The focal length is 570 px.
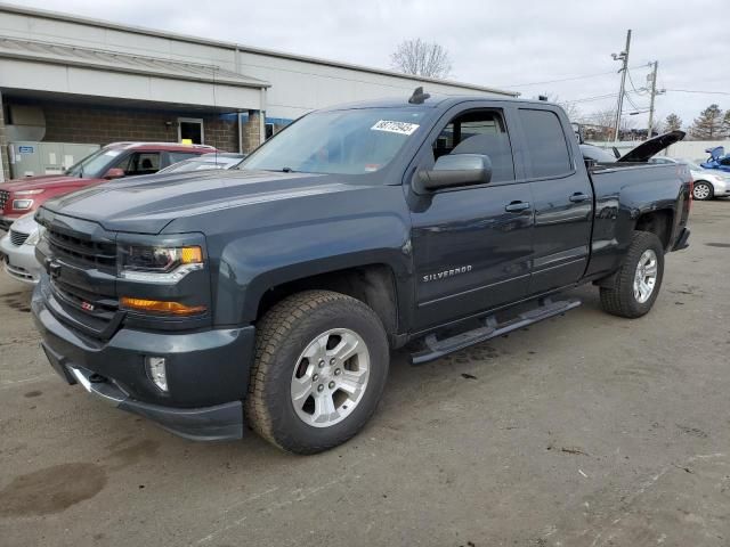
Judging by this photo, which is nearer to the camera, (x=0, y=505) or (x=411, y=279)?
(x=0, y=505)

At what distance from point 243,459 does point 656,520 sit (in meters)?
2.01

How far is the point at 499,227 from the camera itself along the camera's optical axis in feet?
12.4

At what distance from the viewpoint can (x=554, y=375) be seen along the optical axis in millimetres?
4227

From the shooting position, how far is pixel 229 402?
8.77 feet

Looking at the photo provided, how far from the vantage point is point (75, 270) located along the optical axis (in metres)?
2.77

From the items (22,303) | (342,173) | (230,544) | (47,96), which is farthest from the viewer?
(47,96)

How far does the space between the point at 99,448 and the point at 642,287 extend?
4.96m

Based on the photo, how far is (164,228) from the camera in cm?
248

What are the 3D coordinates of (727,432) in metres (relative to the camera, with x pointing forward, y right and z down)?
(3.36, 2.12, 0.93)

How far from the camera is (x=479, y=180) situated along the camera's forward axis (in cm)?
330

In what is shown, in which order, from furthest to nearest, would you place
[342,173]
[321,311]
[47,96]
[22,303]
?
[47,96] → [22,303] → [342,173] → [321,311]

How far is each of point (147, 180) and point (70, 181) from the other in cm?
522

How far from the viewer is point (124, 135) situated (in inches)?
679

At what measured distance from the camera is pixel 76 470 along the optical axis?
9.62ft

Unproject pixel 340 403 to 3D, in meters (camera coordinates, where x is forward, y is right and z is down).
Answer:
(3.19, -0.14, 0.73)

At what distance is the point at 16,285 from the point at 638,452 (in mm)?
6800

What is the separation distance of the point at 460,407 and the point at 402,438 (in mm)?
575

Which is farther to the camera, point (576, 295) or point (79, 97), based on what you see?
point (79, 97)

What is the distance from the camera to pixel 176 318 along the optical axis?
2502 millimetres

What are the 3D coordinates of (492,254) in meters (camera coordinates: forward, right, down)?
(3.76, 0.83, -0.12)

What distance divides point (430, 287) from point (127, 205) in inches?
67.8

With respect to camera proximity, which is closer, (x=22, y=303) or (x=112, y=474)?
(x=112, y=474)
